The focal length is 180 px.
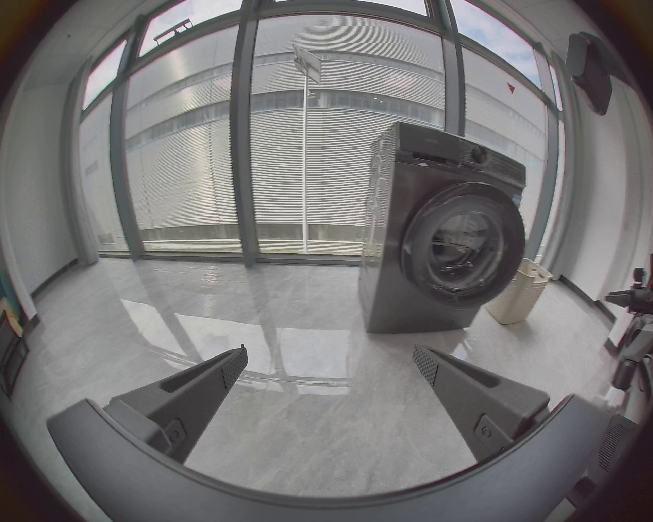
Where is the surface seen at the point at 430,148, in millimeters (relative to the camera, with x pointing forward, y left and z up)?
(408, -301, 323)

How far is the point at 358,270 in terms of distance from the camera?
1.319m

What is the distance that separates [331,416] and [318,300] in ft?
2.004

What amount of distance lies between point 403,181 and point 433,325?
26.22 inches

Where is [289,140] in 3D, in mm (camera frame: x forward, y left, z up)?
(1049, 245, 817)

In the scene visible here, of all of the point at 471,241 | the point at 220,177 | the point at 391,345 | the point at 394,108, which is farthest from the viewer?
the point at 220,177

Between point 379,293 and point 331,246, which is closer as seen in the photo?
point 379,293

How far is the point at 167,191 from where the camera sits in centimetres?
114.7

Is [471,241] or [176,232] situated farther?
[176,232]

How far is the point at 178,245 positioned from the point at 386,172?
1834 millimetres

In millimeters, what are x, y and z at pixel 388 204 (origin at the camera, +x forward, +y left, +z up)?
(513, -192, 173)

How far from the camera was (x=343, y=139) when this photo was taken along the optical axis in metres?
1.046

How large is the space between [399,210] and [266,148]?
105.5cm

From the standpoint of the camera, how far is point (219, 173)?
43.84 inches

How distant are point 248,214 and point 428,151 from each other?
1.152m

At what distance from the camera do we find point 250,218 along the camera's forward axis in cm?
122.0

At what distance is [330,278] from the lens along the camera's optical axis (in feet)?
3.950

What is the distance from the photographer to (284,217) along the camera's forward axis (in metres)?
1.301

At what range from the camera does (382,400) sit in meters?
0.497

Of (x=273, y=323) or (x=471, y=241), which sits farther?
(x=273, y=323)

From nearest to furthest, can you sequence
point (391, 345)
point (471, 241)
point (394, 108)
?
point (471, 241) < point (391, 345) < point (394, 108)

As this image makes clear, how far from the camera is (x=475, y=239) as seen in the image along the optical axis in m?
0.556

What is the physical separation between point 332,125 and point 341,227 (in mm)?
733
